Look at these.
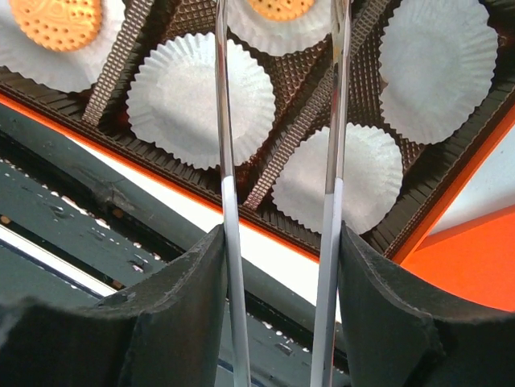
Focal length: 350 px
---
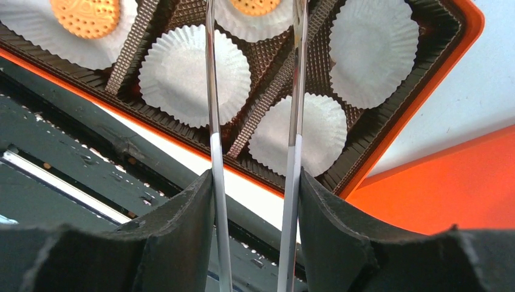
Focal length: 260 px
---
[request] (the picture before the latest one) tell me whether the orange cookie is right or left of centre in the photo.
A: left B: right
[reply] A
